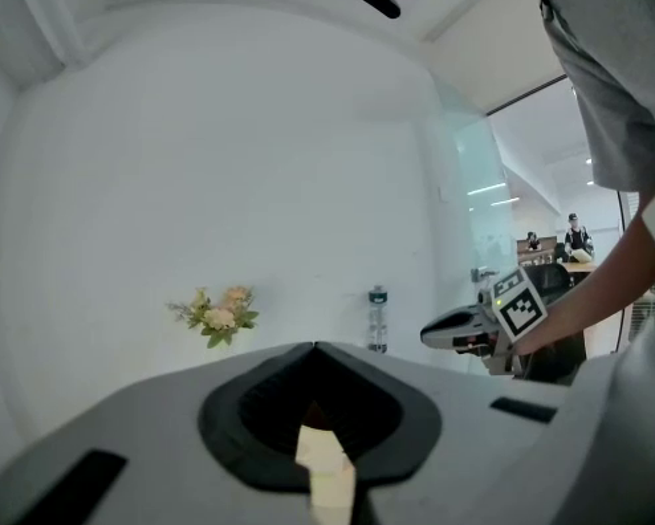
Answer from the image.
Of the spot at (316, 190) and the spot at (479, 329), the one in front from the camera's view is the spot at (479, 329).
Along the camera's viewing axis, the spot at (169, 118) is 46.5 cm out.
Looking through the camera, the spot at (345, 259) is about 73.2 cm away.
Measured from the camera, the spot at (447, 182) is 99.1 cm away.
In camera coordinates, the spot at (455, 194) has a depth of 101.7 cm.
